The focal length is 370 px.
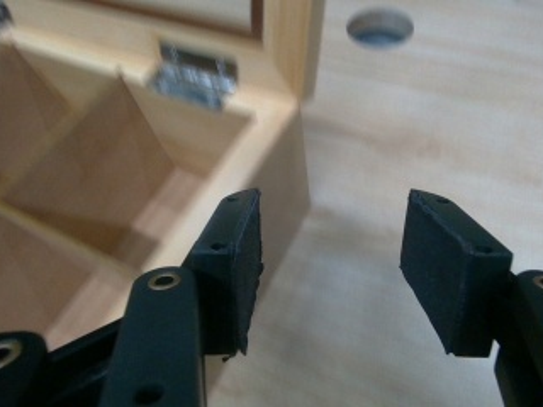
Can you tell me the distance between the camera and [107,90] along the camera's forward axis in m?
0.158

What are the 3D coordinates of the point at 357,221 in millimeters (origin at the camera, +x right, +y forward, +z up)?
(44, 188, -9)

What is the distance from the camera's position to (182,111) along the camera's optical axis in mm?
157

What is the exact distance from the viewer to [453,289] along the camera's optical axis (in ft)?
0.241

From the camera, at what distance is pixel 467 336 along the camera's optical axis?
7.4 centimetres

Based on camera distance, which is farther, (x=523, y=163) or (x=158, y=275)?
(x=523, y=163)

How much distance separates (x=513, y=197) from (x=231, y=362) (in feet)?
0.526

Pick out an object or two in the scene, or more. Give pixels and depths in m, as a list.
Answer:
- tabletop (379, 26): 0.285 m

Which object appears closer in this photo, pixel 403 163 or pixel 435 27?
pixel 403 163

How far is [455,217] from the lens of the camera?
0.081m

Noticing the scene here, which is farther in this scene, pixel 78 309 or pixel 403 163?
pixel 403 163

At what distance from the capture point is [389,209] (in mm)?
189

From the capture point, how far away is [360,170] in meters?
0.205

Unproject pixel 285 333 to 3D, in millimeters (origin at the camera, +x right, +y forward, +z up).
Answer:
(7, 163, -58)

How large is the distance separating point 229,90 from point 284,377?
0.119 meters

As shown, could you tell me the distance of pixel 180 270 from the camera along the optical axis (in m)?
0.072

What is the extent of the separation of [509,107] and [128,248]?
9.21 inches

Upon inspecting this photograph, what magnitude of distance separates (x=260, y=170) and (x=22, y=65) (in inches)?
5.76
